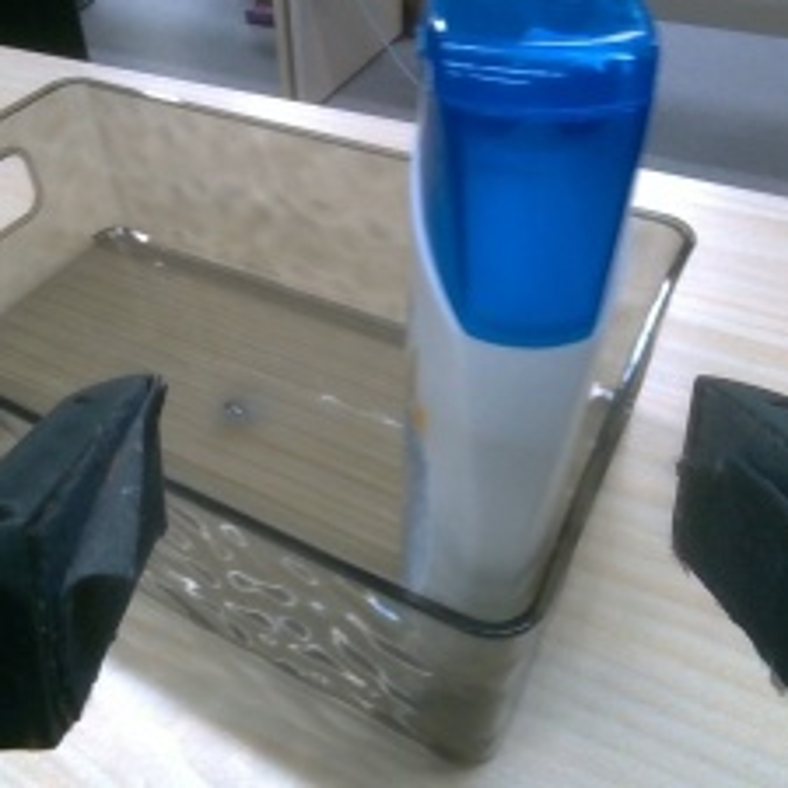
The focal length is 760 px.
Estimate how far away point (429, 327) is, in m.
0.124
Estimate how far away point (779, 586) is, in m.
0.080
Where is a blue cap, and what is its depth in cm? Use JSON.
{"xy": [537, 43], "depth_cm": 9.8}
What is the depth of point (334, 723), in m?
0.206
